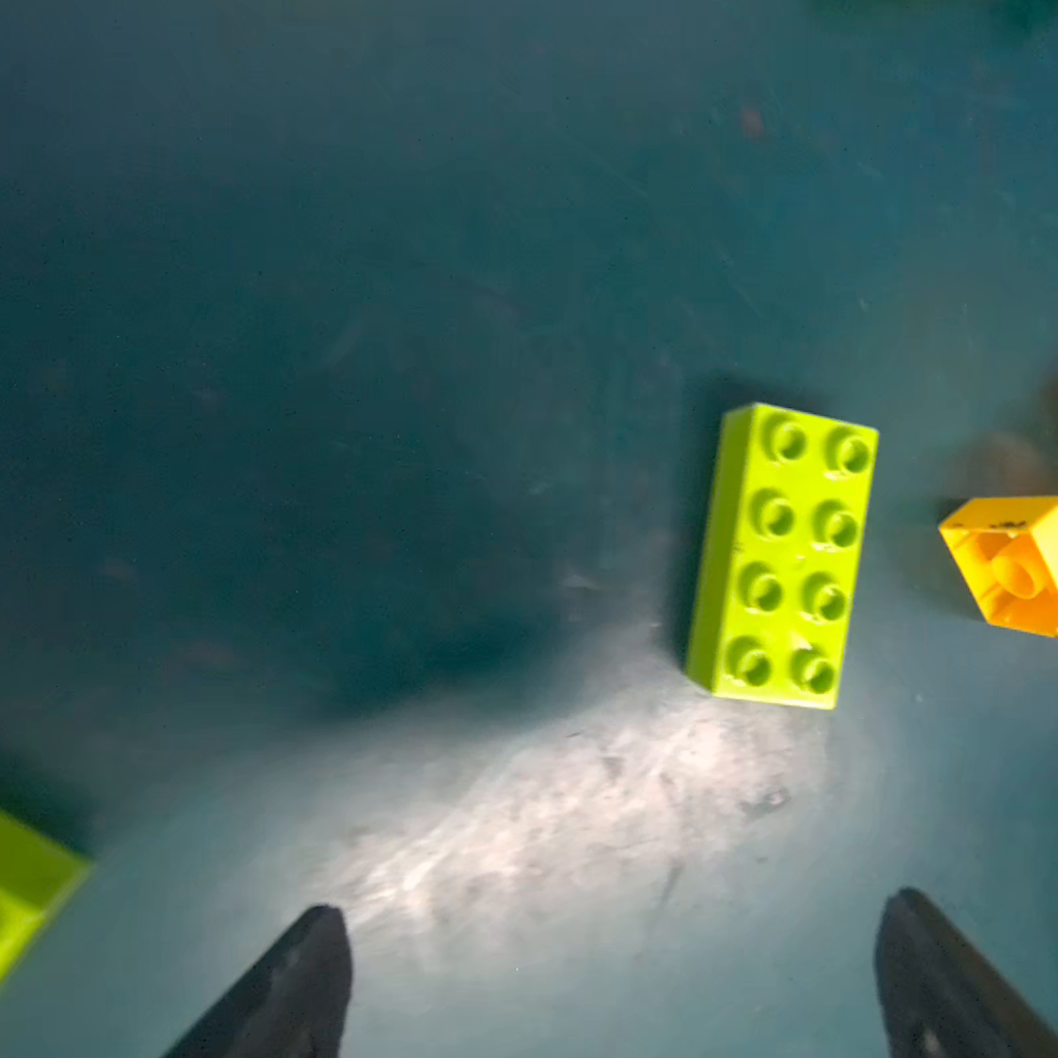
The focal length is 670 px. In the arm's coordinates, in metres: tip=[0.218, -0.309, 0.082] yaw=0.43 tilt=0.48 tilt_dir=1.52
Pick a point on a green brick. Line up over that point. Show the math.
Green brick: at (792, 459)
Spot straight below the gripper: (539, 722)
Error right in the image: about 0.055 m
Error up in the image: about 0.060 m
Image right, in the arm's axes = (cos(yaw), sin(yaw)) = (cos(0.43), sin(0.43)) = (0.909, 0.417)
Image up, in the arm's axes = (-sin(yaw), cos(yaw)) = (-0.417, 0.909)
Move = error right * image right + error up * image up = 0.055 * (0.909, 0.417) + 0.060 * (-0.417, 0.909) = (0.025, 0.077) m
Target = tip + move = (0.218, -0.309) + (0.025, 0.077) = (0.243, -0.232) m
Distance to move = sqrt(0.025^2 + 0.077^2) = 0.081 m
Lined up before the move (within 0.02 m)? 0.081 >= 0.02, so no
